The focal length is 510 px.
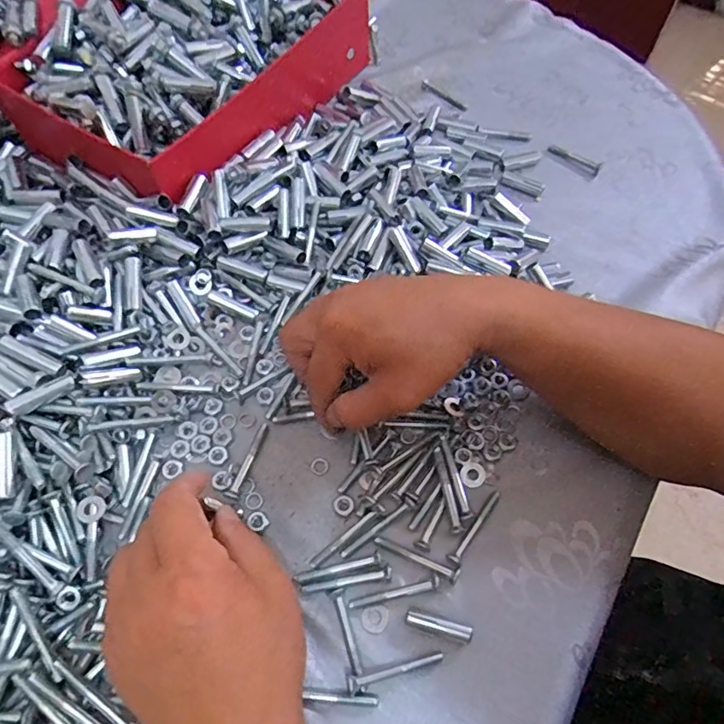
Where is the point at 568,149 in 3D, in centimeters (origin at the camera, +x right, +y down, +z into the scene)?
(20.0, -20.6, 50.0)

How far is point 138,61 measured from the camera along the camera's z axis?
440 mm

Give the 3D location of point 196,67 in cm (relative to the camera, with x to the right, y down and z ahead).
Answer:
(-14.0, -24.8, 45.0)

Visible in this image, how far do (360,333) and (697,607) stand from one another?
1.347 feet

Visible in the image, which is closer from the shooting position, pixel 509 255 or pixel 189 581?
pixel 189 581

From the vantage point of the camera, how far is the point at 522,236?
1.433ft

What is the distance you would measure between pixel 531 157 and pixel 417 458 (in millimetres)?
323

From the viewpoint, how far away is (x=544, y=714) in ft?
0.918

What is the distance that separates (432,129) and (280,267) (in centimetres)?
22.6

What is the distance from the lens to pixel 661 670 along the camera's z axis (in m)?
0.418

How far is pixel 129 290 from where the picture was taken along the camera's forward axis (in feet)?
1.252

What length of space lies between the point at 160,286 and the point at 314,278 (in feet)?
0.383

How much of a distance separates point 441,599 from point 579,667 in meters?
0.088

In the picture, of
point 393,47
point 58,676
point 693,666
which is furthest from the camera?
point 393,47

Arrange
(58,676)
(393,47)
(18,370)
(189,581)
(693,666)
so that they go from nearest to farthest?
(189,581), (58,676), (18,370), (693,666), (393,47)

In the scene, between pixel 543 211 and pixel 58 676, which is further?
pixel 543 211

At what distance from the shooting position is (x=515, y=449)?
355 millimetres

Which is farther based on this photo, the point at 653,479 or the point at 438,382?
the point at 653,479

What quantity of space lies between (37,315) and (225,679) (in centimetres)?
26.5

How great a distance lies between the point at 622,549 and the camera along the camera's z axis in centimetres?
32.4

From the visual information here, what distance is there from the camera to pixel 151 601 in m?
0.225

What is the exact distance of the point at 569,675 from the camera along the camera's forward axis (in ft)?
0.949

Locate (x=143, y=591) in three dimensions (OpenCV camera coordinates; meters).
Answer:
(-0.098, 0.103, 0.231)
